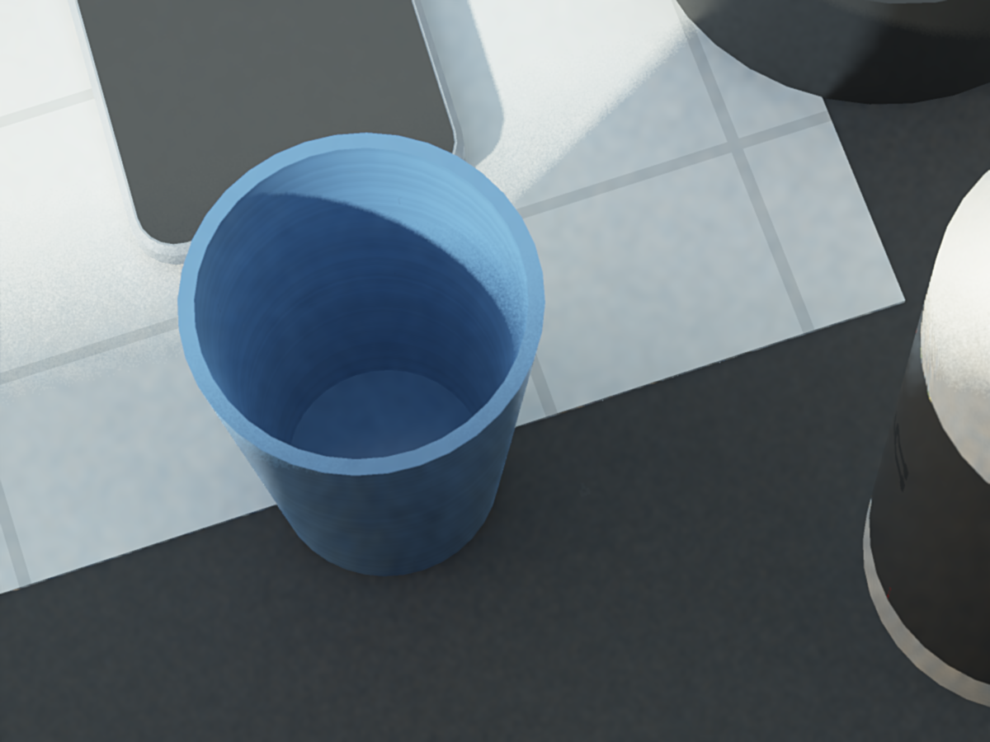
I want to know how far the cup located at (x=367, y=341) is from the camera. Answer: about 68.0 cm
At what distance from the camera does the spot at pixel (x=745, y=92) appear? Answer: about 71.7 cm
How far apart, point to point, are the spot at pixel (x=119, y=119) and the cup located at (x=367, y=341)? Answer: about 7.7 cm
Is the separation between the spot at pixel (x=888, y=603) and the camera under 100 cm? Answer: yes
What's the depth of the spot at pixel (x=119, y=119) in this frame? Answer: about 70.8 cm
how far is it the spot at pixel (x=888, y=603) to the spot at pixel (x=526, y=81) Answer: about 14.1 cm
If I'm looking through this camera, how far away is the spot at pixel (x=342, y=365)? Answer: about 68.5 cm
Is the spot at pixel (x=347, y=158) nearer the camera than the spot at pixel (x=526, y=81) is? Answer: yes
